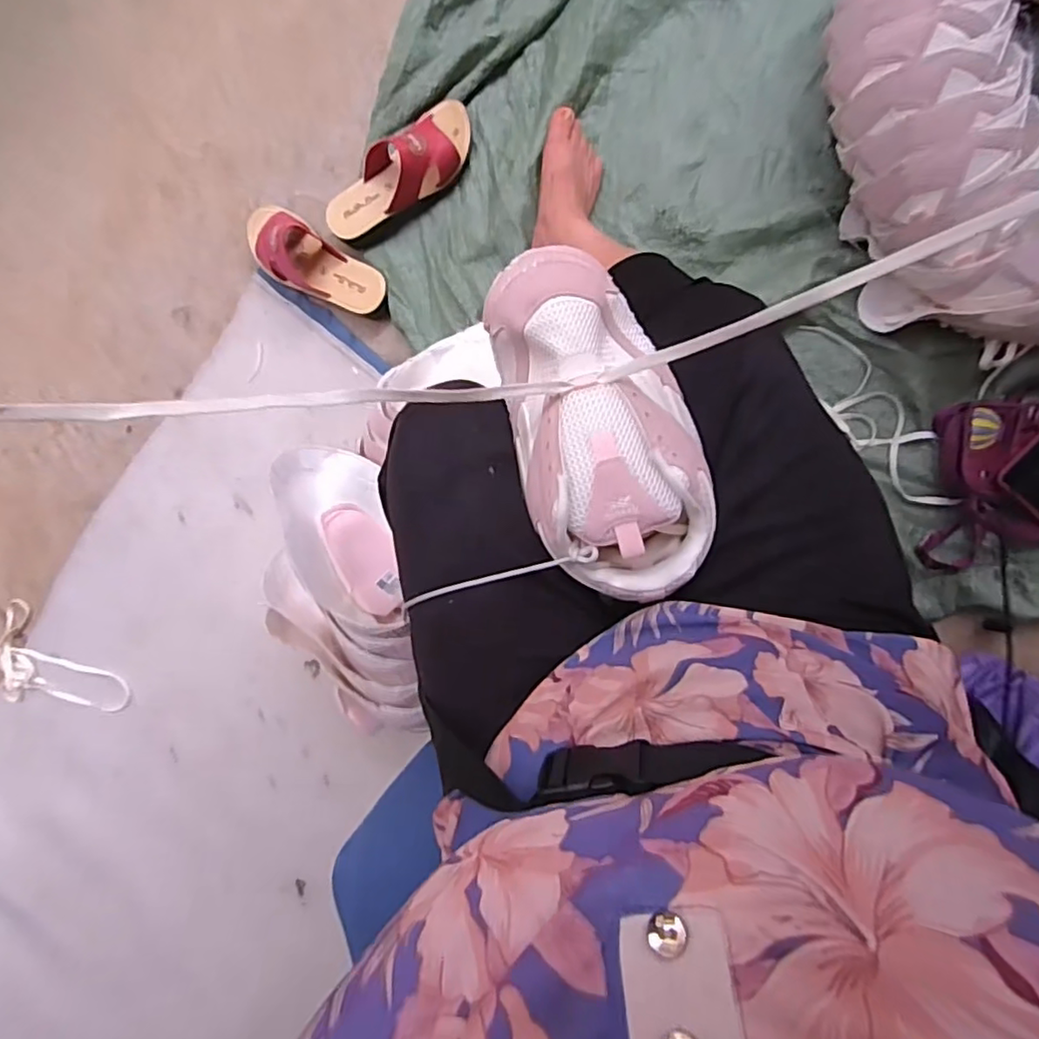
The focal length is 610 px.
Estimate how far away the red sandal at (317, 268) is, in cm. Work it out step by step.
Endpoints: (247, 221), (380, 312)
Real size ≈ 21.7 cm
Size in pixels = √((380 - 247)² + (312 - 221)²) = 161 px
Distance = focal length · real size / size in pixels = 610 · 21.7 / 161 = 82.2 cm
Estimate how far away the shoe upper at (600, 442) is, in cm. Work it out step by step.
Endpoints: (544, 246), (649, 603)
Real size ≈ 26.1 cm
Size in pixels = √((649 - 544)² + (603 - 246)²) = 372 px
Distance = focal length · real size / size in pixels = 610 · 26.1 / 372 = 42.8 cm
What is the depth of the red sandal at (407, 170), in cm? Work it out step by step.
Endpoints: (325, 218), (471, 128)
Real size ≈ 22.2 cm
Size in pixels = √((471 - 325)² + (218 - 128)²) = 172 px
Distance = focal length · real size / size in pixels = 610 · 22.2 / 172 = 78.7 cm
